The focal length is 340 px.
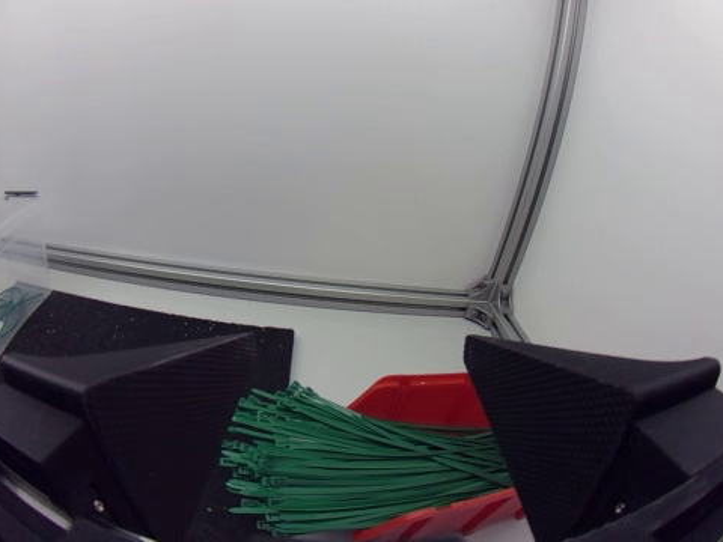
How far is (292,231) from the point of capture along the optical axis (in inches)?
22.43

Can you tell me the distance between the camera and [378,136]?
499 millimetres

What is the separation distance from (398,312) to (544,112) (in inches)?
17.17

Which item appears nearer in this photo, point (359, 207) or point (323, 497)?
point (323, 497)

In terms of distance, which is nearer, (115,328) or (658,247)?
(658,247)

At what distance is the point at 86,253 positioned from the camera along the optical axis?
1.740 ft

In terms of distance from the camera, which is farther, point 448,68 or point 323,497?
point 448,68

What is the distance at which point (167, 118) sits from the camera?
17.72 inches

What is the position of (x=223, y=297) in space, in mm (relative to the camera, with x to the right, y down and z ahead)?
(-242, 48, 568)

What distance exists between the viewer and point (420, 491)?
0.269m

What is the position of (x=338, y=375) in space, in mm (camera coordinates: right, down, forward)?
(-32, 146, 462)

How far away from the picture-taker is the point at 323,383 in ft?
1.460

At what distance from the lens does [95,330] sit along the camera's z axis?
40.4 cm

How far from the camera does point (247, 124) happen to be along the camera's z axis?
0.473 metres

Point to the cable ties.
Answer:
(347, 461)

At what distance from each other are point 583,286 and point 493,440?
0.252 meters

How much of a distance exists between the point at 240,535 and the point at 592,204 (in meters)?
0.587

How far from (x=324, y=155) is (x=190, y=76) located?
0.258 metres
